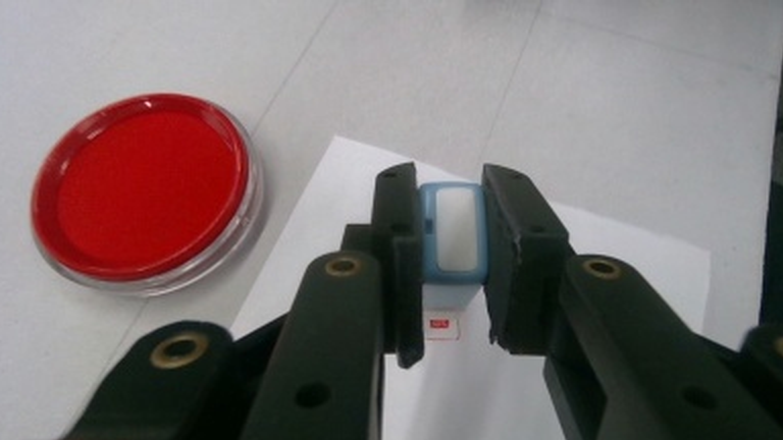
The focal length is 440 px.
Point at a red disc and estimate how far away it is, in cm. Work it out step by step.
Position in the image: (139, 188)
Edges: (39, 238), (241, 137)
Span in the image = √((241 - 39)² + (238 - 137)²) = 226 px
True span ≈ 7.5 cm
Distance from the camera = focal length · true span / span in the image = 440 · 7.5 / 226 = 14.6 cm
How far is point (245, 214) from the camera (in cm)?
15.9
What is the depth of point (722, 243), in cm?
16.0
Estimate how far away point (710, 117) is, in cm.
18.2
